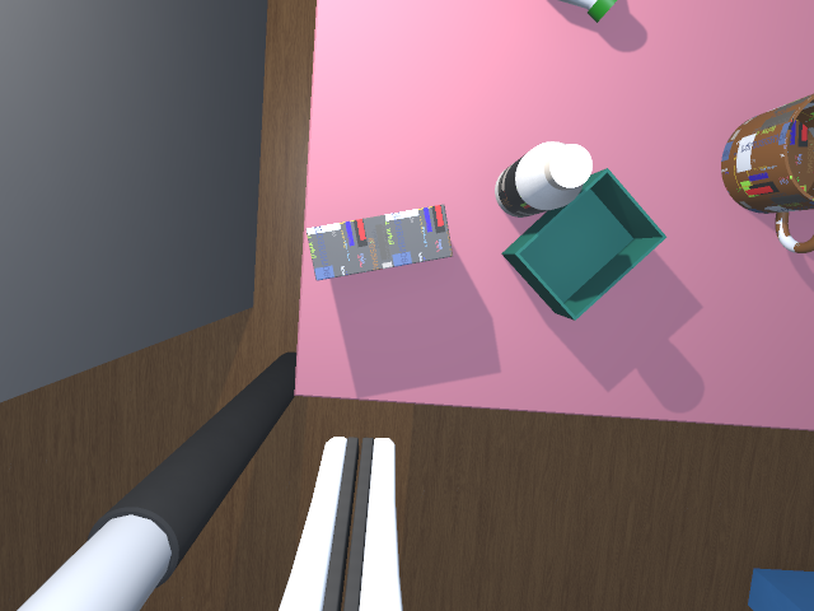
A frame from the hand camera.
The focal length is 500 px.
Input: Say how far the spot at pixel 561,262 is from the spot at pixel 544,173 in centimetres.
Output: 14.9 cm.
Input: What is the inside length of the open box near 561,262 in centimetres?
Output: 10.2 cm.
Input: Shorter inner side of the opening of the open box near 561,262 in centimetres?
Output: 7.5 cm.
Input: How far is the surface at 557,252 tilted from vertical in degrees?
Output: 90 deg.
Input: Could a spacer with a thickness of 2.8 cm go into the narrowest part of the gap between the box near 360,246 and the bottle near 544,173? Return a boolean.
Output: True
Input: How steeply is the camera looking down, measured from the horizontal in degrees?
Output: 84 deg.
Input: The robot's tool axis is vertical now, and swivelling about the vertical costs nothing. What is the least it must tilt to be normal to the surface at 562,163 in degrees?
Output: 0 deg.
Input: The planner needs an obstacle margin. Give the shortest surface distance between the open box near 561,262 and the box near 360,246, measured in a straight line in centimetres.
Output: 5.7 cm.
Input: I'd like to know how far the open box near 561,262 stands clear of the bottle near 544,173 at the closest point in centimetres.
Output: 0.6 cm.
